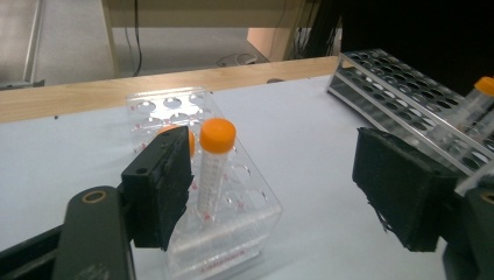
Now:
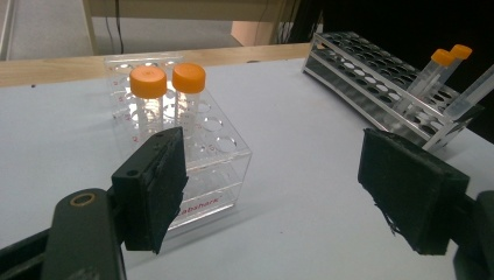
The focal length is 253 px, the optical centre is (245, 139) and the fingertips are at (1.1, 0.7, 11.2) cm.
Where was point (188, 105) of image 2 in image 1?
[216, 164]
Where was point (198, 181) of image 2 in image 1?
[227, 237]
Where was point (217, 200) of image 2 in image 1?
[243, 252]
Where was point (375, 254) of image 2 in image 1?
out of view
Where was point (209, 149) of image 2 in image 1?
[237, 206]
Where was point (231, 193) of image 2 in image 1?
[258, 244]
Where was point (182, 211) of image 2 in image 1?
[208, 267]
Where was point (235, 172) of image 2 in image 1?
[264, 225]
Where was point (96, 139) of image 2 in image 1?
[117, 176]
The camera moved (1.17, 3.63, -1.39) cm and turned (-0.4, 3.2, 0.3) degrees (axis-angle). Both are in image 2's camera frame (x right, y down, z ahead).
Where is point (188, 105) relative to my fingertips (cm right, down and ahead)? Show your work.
Same point in image 1: (216, 164)
Lens distortion: small
Corrected for the turn = (216, 164) rotated by (0.4, -3.2, -0.3) degrees = (202, 163)
Parallax in y = 163 - 105 = 58 px
Pixels from centre = 163 - 139 = 24 px
Depth = (focal length · move down - pixels from centre · move ahead) / parallax = (253 · 3.63 - 24 · (-1.39)) / 58 = (918.39 - (-33.36)) / 58 = 951.75 / 58 = 16.4 cm
Right of the camera = (x - centre x) · depth / focal length = (188 - 245) · 16.4 / 253 = -3.7 cm
Down from the camera = (y - centre y) · depth / focal length = (105 - 139) · 16.4 / 253 = -2.2 cm
From the fingertips = (right, down, depth) - fingertips = (-3.7, -2.2, 16.4) - (1.1, 0.7, 11.2) = (-4.8, -2.9, 5.2) cm
Is that point where the fingertips would close? no
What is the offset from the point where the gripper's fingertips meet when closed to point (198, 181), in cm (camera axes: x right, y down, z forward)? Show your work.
Same point in image 1: (227, 237)
Lens distortion: small
Corrected for the turn = (227, 237) rotated by (0.4, -3.2, -0.3) degrees = (213, 236)
Parallax in y = 236 - 181 = 55 px
Pixels from centre = 236 - 139 = 97 px
Depth = (focal length · move down - pixels from centre · move ahead) / parallax = (253 · 3.63 - 97 · (-1.39)) / 55 = (918.39 - (-134.83)) / 55 = 1053.22 / 55 = 19.1 cm
Right of the camera = (x - centre x) · depth / focal length = (198 - 245) · 19.1 / 253 = -3.5 cm
Down from the camera = (y - centre y) · depth / focal length = (181 - 139) · 19.1 / 253 = 3.2 cm
From the fingertips = (right, down, depth) - fingertips = (-3.5, 3.2, 19.1) - (1.1, 0.7, 11.2) = (-4.6, 2.5, 7.9) cm
Is that point where the fingertips would close? no
